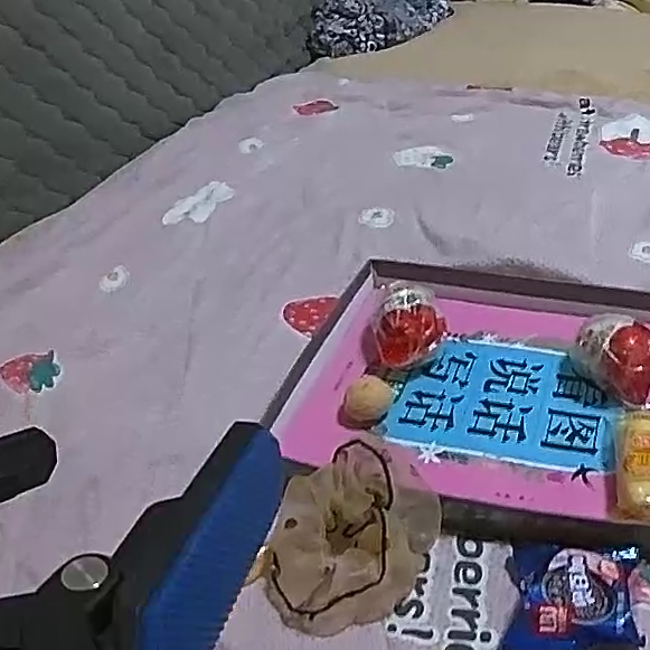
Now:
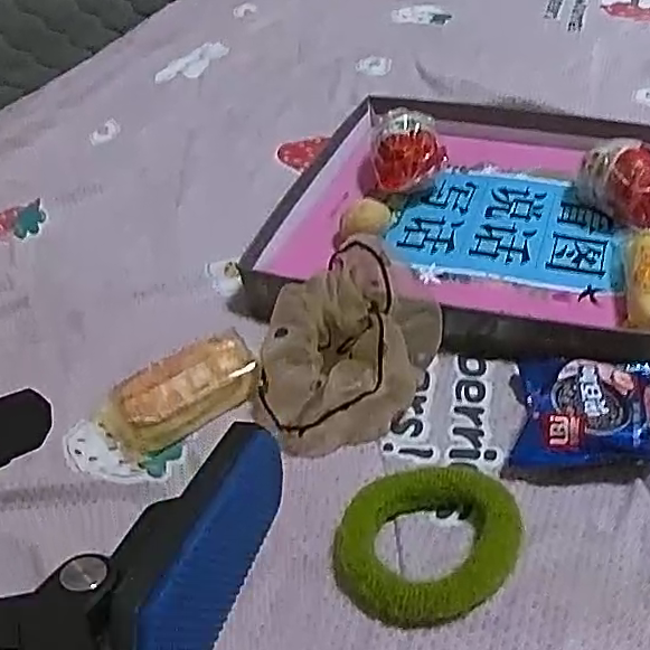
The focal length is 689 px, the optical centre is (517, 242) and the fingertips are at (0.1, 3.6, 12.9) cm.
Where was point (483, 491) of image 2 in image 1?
out of view
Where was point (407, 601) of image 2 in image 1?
out of view
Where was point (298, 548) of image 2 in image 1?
out of view
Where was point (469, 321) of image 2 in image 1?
[466, 508]
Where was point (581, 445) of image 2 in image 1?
[568, 633]
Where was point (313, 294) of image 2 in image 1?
[320, 486]
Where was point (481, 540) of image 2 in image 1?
out of view
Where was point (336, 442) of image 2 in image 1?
[344, 622]
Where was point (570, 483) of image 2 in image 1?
out of view
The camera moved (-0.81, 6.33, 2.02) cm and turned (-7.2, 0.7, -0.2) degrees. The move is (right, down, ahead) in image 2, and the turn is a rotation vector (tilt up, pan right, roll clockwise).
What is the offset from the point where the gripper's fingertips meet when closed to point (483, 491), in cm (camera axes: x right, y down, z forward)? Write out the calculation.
In image 1: out of view, so can't triangulate
Depth ≈ 28.4 cm
Right of the camera ≈ -1.4 cm
Down from the camera ≈ 10.8 cm
From the fingertips = (right, down, depth) − fingertips = (-1.4, 10.8, 28.4) − (0.1, 3.6, 12.9) = (-1.5, 7.2, 15.5) cm
Is that point where the fingertips would close? no
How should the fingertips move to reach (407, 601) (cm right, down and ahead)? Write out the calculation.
In image 1: out of view, so can't triangulate
Depth ≈ 23.9 cm
Right of the camera ≈ -4.3 cm
Down from the camera ≈ 13.9 cm
From the fingertips = (right, down, depth) − fingertips = (-4.3, 13.9, 23.9) − (0.1, 3.6, 12.9) = (-4.4, 10.3, 11.0) cm
Is that point where the fingertips would close? no
